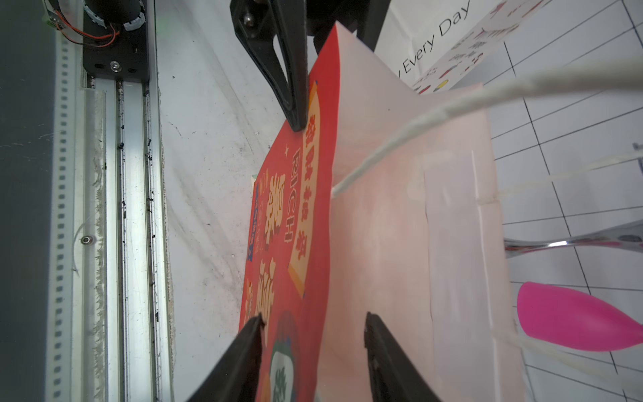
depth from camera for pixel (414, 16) 34.2 centimeters.
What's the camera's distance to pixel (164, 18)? 34.8 centimeters.
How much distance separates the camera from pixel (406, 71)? 37.5 centimeters.
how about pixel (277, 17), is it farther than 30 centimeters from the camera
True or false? False.
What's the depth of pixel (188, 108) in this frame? 33.6 centimeters.
